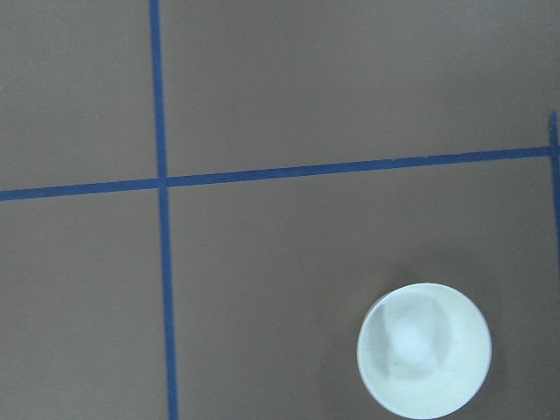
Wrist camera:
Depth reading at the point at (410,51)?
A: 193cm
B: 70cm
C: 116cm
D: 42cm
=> D
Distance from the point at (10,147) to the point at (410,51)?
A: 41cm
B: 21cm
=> A
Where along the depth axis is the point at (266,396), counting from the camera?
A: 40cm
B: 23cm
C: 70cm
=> A
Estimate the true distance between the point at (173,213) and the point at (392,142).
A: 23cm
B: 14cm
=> A
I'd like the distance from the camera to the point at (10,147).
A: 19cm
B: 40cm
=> B
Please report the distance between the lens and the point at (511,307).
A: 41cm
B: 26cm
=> A
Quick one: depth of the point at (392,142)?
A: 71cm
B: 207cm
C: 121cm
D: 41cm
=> D
